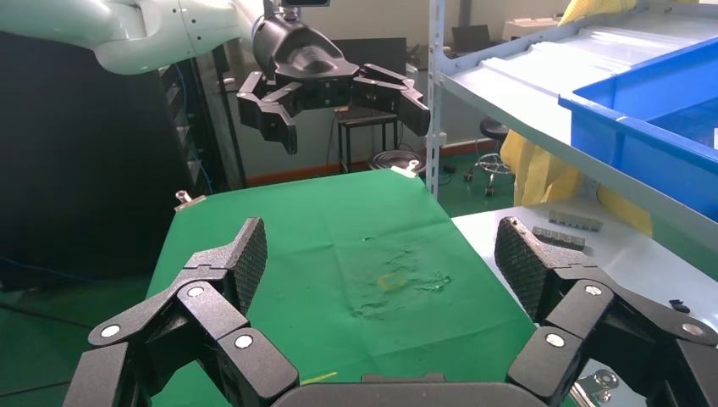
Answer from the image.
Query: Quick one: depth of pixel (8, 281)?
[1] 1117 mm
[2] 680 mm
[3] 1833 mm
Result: [3] 1833 mm
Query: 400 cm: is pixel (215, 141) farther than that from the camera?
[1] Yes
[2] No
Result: [2] No
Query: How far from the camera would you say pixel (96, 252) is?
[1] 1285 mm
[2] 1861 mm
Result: [2] 1861 mm
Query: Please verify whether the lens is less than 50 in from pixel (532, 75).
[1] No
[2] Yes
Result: [2] Yes
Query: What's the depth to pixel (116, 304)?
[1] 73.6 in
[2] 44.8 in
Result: [1] 73.6 in
